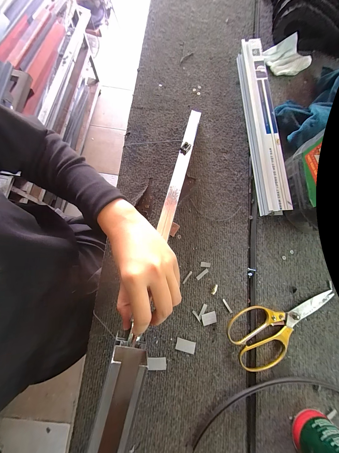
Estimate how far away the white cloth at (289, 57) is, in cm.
39.5
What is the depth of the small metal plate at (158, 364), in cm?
28.3
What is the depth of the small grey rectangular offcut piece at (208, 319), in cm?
29.8
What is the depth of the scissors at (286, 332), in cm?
29.6
